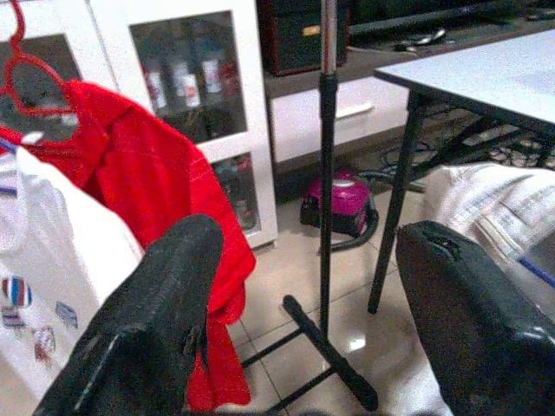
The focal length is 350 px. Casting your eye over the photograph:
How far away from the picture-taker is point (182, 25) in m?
0.81

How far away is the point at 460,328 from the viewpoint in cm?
7.0

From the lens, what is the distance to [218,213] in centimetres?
37.8

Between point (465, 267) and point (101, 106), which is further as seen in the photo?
point (101, 106)

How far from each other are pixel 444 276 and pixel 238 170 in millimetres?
1001

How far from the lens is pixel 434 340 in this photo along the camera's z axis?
8.1cm

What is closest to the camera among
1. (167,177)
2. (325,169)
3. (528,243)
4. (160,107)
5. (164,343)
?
(164,343)

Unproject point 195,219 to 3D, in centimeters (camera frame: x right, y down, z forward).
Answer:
(-2.3, 0.3, 9.5)

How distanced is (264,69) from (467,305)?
1.03 meters

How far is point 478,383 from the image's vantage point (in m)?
0.07

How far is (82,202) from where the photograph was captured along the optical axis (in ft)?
1.03

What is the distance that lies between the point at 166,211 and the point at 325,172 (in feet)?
1.24

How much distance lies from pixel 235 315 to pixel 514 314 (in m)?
0.42

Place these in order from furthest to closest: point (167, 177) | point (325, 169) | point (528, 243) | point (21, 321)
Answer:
point (325, 169)
point (21, 321)
point (167, 177)
point (528, 243)

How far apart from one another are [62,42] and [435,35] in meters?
1.06

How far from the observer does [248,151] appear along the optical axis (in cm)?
101.6

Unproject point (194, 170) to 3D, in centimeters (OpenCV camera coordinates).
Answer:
(-8.4, -3.6, 34.7)

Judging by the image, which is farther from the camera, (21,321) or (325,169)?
(325,169)

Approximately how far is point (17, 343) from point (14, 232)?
0.26m

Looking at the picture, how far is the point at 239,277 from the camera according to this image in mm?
419

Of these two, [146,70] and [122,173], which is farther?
[146,70]

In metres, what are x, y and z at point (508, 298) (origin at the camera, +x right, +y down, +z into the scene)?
(0.042, 0.017, 0.065)

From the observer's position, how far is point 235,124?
97.5 centimetres
